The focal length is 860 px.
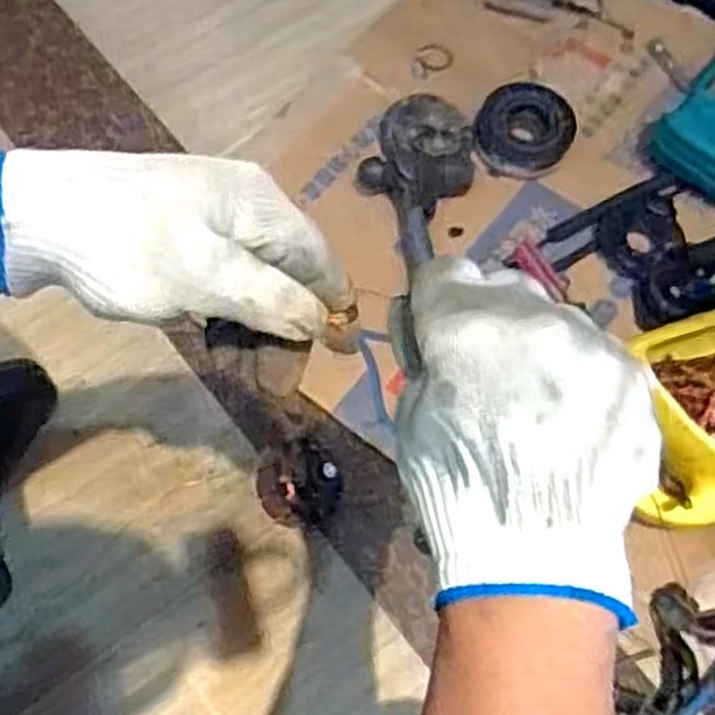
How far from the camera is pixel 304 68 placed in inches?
40.84

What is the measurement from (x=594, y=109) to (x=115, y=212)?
2.839ft

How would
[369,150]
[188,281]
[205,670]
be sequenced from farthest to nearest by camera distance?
1. [369,150]
2. [205,670]
3. [188,281]

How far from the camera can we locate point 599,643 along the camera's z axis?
10.83 inches

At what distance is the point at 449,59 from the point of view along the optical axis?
1068 mm

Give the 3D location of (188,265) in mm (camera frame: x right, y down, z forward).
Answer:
(-64, -34, 323)

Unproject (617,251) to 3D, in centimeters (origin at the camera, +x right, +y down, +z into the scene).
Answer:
(27.2, -10.8, 95.7)

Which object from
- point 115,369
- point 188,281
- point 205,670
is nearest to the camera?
point 188,281

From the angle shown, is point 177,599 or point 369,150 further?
point 369,150

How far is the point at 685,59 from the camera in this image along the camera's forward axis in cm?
109.7

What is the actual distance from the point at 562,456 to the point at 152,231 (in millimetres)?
166

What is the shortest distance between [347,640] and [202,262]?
1.712 feet

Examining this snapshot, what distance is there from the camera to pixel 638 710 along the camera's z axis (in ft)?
2.432

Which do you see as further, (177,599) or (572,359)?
(177,599)

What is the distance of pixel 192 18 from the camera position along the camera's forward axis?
106.2 cm

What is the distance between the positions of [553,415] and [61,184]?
0.194 meters

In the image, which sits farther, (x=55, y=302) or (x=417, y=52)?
(x=417, y=52)

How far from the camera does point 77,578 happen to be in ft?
2.463

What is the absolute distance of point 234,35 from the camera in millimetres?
1062

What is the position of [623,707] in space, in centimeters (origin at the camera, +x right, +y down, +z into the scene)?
(22.9, 30.5, 74.5)

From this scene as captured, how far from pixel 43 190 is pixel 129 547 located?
1.709ft

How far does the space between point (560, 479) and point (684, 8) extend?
1014 millimetres

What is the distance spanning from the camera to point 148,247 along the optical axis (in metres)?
0.319
